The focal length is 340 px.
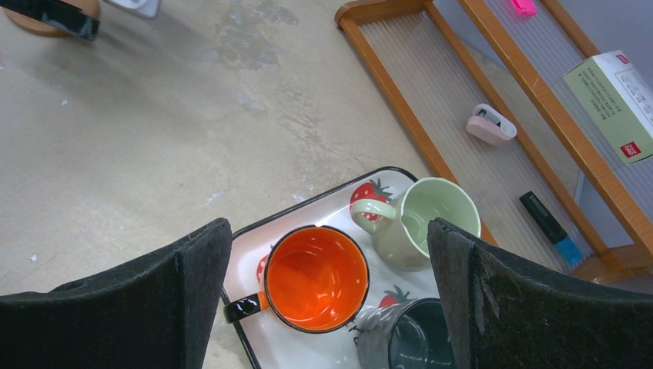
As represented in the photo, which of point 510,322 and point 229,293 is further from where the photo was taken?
point 229,293

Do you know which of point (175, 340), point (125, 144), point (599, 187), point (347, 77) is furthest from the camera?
point (347, 77)

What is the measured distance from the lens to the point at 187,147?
0.373 metres

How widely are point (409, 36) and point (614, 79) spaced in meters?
0.296

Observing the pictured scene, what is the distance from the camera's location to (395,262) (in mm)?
365

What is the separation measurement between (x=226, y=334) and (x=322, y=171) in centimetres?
20.6

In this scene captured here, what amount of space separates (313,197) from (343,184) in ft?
0.136

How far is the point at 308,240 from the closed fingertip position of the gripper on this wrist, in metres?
0.166

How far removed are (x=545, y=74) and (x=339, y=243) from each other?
11.01 inches

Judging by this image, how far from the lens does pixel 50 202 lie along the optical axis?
316mm

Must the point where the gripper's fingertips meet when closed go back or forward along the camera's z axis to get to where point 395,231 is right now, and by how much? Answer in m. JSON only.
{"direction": "forward", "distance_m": 0.181}

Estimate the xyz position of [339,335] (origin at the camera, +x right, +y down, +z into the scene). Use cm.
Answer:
(0.8, 15.0, 34.4)

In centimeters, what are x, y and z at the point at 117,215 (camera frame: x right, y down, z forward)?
(-21.4, 2.5, 32.9)

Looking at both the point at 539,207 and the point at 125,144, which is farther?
the point at 539,207

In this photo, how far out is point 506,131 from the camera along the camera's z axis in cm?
46.1

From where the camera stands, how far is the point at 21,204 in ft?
1.015

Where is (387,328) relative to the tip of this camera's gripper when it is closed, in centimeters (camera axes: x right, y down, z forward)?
(4.9, 10.4, 13.6)

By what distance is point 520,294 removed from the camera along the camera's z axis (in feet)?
0.252

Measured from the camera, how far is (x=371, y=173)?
1.352 feet

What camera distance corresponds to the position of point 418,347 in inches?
13.87

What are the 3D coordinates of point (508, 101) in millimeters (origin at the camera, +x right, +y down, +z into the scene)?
(289, -147, 545)

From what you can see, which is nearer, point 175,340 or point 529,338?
point 529,338

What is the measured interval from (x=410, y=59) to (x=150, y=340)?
1.706 ft

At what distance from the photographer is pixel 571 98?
0.343 meters

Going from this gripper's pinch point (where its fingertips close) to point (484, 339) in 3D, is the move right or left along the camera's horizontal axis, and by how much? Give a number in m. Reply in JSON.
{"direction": "right", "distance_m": 0.045}

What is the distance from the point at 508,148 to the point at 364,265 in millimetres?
344

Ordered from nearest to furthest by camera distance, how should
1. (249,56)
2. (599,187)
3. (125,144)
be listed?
(599,187) < (125,144) < (249,56)
